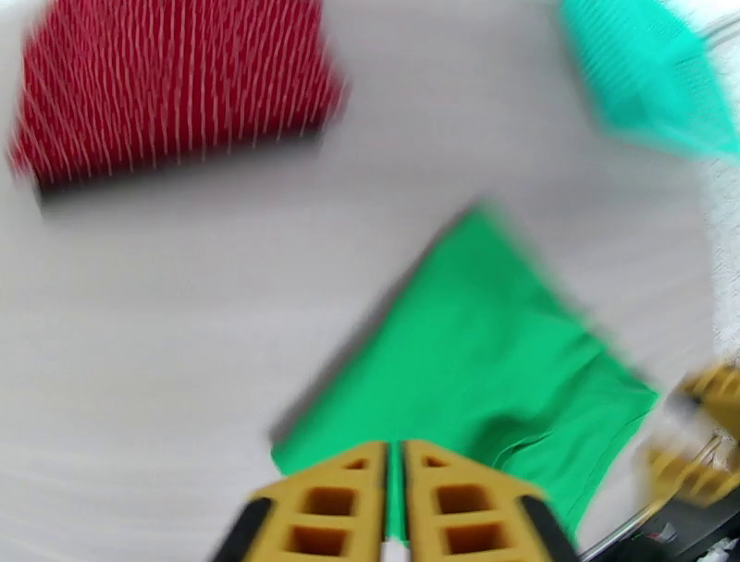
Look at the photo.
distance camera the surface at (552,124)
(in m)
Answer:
Its depth is about 0.342 meters.
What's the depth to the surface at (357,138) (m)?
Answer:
0.272 meters or so.
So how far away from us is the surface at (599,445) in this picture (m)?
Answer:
Looks like 0.331 meters.
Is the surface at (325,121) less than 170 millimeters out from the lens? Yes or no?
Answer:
No.
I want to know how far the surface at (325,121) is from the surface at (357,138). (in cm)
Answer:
Estimated: 2.9 centimeters.
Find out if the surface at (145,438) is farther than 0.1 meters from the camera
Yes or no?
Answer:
Yes.
